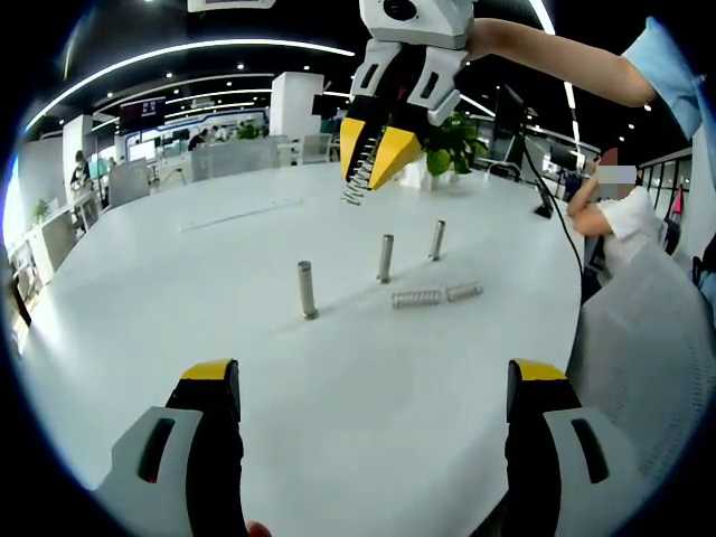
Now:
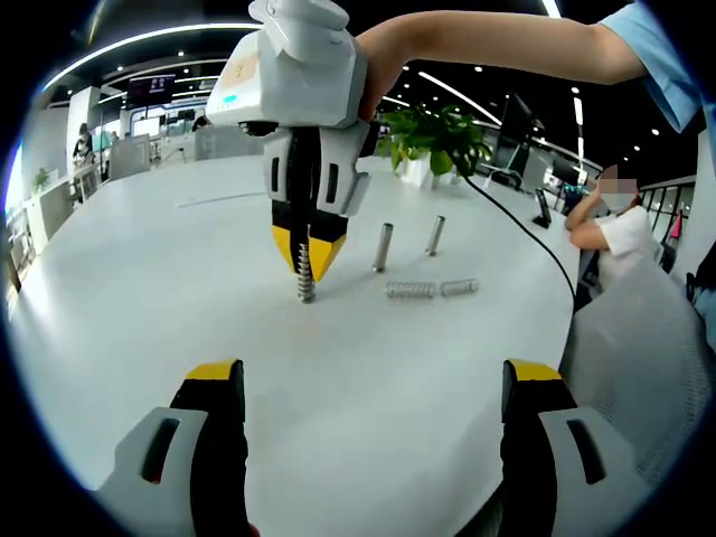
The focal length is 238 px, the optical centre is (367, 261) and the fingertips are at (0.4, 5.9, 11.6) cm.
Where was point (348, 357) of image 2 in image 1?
[355, 371]
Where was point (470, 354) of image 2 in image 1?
[477, 358]
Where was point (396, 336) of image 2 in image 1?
[403, 346]
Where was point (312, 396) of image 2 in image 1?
[320, 411]
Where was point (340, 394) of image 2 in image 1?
[348, 407]
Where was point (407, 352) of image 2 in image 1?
[414, 362]
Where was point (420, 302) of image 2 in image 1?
[425, 310]
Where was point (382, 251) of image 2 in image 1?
[384, 262]
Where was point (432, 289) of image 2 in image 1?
[437, 295]
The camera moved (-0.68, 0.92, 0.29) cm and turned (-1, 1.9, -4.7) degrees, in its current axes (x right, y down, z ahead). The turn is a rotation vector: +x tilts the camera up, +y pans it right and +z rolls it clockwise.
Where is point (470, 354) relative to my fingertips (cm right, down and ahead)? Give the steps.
In image 1: (477, 358)
Lens distortion: too large to triangulate
Depth by eye ≈ 18.7 cm
Right of the camera ≈ 9.1 cm
Down from the camera ≈ 8.3 cm
From the fingertips = (right, down, depth) - fingertips = (9.1, 8.3, 18.7) - (0.4, 5.9, 11.6) = (8.7, 2.4, 7.1) cm
Would the fingertips close on that exact spot? no
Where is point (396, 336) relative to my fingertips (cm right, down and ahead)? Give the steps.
In image 1: (403, 346)
Lens distortion: small
With the camera's turn undone = (403, 346) rotated by (1, -1.9, 4.7) degrees = (388, 343)
Parallax in x = 388 - 396 = -8 px, too small to triangulate
Depth by eye ≈ 19.7 cm
Right of the camera ≈ 2.5 cm
Down from the camera ≈ 6.4 cm
From the fingertips = (right, down, depth) - fingertips = (2.5, 6.4, 19.7) - (0.4, 5.9, 11.6) = (2.1, 0.5, 8.1) cm
Would the fingertips close on that exact spot? no
